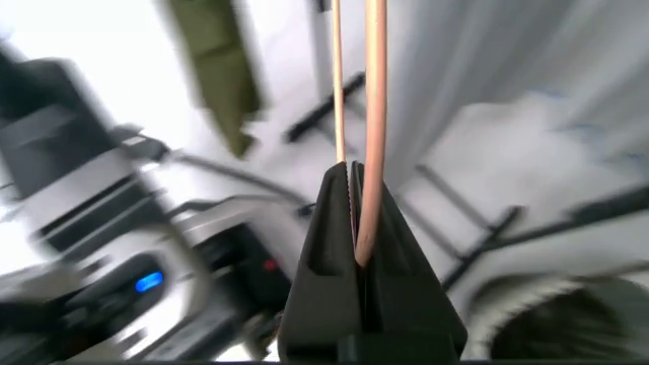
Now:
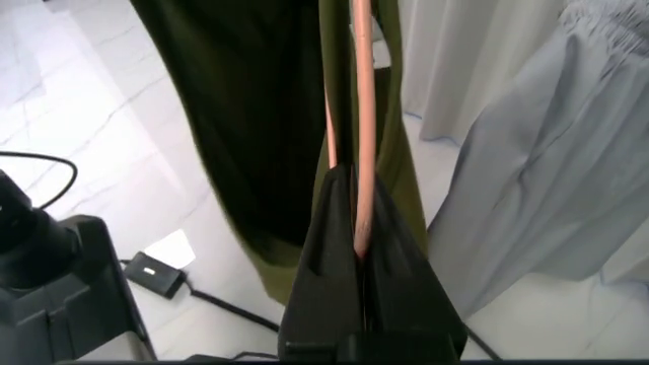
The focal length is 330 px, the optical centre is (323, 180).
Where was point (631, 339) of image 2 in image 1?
[565, 172]
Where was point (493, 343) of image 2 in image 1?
[449, 183]
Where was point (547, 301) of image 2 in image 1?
[501, 146]
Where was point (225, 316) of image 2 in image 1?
[212, 177]
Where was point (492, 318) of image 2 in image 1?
[451, 163]
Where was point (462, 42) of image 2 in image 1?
out of view
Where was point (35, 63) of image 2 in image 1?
out of view
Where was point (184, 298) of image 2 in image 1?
[171, 164]
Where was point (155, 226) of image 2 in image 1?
[130, 101]
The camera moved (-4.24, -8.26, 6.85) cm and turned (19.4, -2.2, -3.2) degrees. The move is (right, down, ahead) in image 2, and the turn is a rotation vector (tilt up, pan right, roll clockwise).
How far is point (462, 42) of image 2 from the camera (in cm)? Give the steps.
Match in image 1: out of view, so can't triangulate
Estimated depth ≈ 114.3 cm
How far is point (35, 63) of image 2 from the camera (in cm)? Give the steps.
Match in image 1: out of view, so can't triangulate
Estimated depth ≈ 209.3 cm
